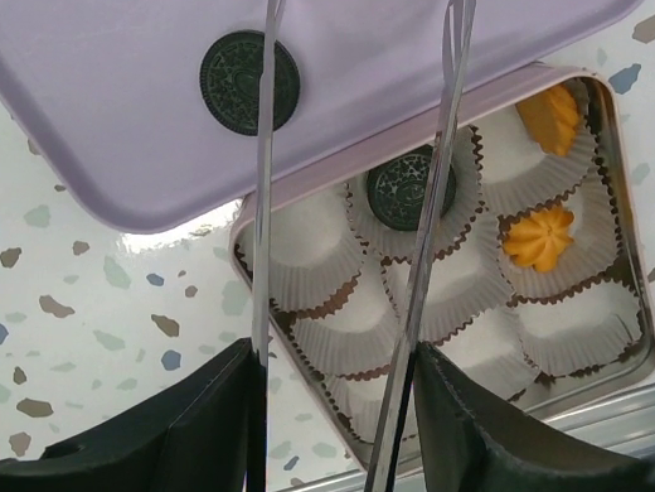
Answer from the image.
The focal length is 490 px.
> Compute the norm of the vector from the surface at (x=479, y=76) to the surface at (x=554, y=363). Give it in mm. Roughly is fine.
Best guess: 178 millimeters.
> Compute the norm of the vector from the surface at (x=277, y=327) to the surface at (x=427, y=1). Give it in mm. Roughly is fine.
Best guess: 176 millimeters.
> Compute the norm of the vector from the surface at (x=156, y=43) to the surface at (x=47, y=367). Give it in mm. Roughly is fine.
Best guess: 207 millimeters.
